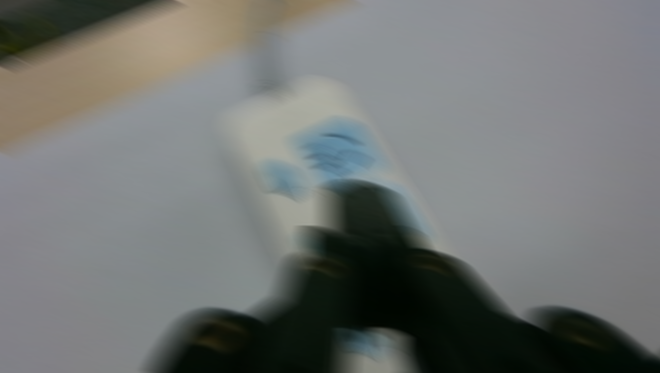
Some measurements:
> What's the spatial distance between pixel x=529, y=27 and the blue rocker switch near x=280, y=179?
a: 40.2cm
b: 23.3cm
b
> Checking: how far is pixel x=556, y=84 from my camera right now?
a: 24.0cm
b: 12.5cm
a
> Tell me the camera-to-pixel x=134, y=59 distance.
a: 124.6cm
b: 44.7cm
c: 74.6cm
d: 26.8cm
d
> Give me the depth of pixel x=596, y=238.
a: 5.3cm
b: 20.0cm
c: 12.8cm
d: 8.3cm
b
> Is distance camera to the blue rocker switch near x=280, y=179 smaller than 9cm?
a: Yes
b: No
b
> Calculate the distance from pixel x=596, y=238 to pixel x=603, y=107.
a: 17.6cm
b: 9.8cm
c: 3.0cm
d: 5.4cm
b
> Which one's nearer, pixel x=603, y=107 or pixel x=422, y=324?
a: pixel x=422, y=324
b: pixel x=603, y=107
a
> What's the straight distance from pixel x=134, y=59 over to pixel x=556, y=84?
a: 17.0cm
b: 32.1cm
b
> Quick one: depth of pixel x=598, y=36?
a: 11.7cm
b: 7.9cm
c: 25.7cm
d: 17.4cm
c
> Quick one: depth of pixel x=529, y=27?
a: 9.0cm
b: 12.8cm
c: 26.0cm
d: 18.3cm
c
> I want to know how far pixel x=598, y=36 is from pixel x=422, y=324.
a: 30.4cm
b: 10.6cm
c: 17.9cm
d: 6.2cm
a
